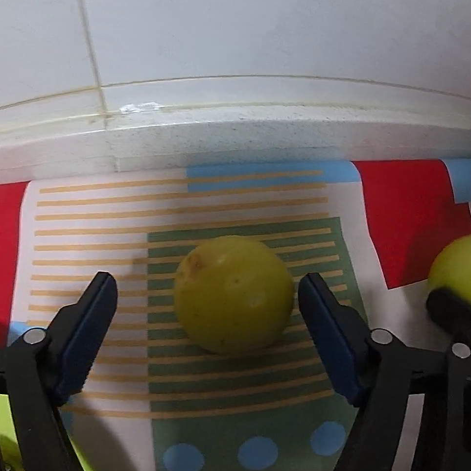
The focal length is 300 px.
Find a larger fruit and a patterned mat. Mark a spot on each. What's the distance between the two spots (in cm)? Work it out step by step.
Larger fruit: pixel (233, 294), depth ≈ 9.5 cm
Patterned mat: pixel (94, 237), depth ≈ 15.2 cm
Gap in the image plane ≈ 7.0 cm
Depth gap = 15.2 − 9.5 = 5.7 cm
Total distance = √(gap in the image plane² + depth gap²) = √(7.0² + 5.7²) = 9.0 cm
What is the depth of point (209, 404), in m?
0.106
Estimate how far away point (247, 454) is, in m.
0.091
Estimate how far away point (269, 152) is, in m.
0.172
